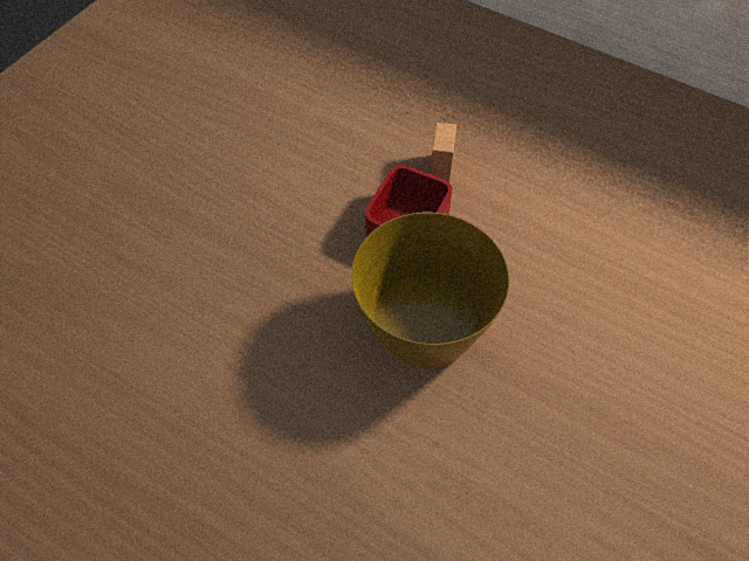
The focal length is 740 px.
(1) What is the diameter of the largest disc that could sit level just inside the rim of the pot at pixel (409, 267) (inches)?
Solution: 7in
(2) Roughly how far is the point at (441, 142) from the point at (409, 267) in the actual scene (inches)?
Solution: 8in
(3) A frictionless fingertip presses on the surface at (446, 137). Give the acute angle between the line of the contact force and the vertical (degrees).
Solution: 0 deg
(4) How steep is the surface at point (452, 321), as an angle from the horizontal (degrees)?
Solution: 0 deg
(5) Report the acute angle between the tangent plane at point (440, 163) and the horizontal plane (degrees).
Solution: 90 deg
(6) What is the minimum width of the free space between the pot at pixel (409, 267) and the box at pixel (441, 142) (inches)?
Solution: 6in
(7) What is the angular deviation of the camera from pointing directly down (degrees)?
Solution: 33 deg
